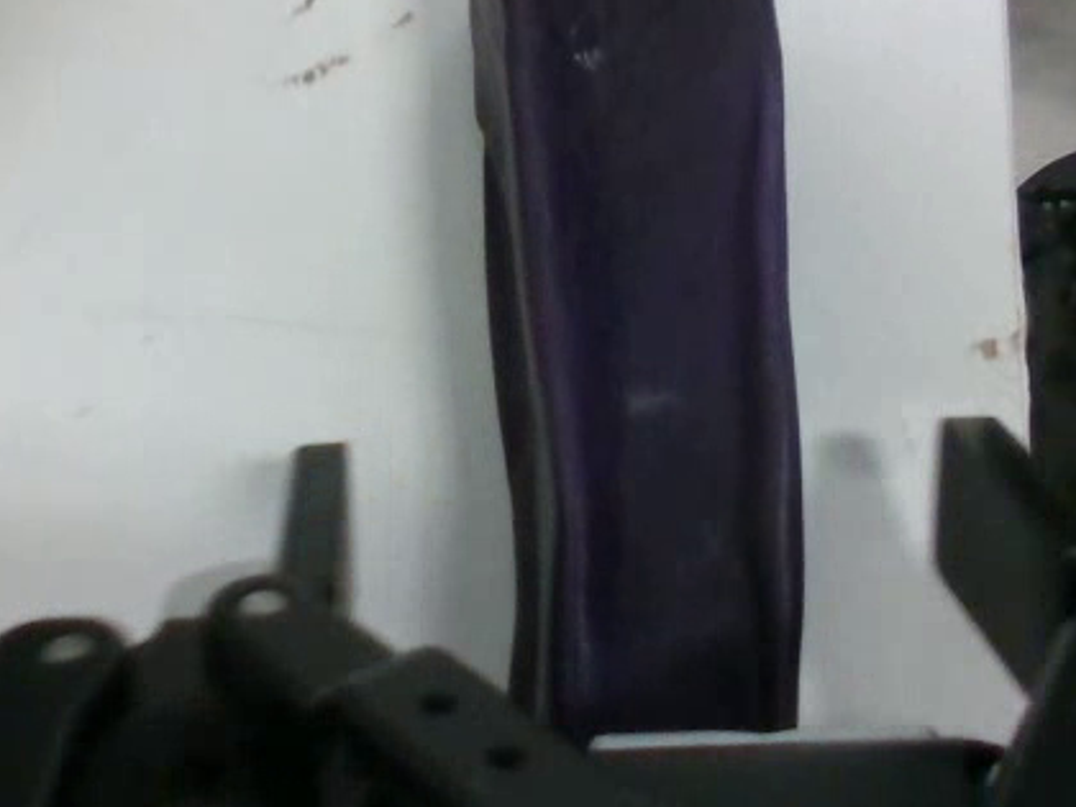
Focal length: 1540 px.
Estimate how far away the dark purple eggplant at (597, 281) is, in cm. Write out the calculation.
Actual size ≈ 3.9 cm
Endpoints: (489, 288), (788, 270)
Size in the image = √((788 − 489)² + (288 − 270)²) = 300 px
Distance from the camera = focal length × actual size / size in the image = 1540 × 3.9 / 300 = 20.0 cm
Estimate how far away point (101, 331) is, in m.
0.213
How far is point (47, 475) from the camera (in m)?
0.208
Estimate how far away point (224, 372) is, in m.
0.212
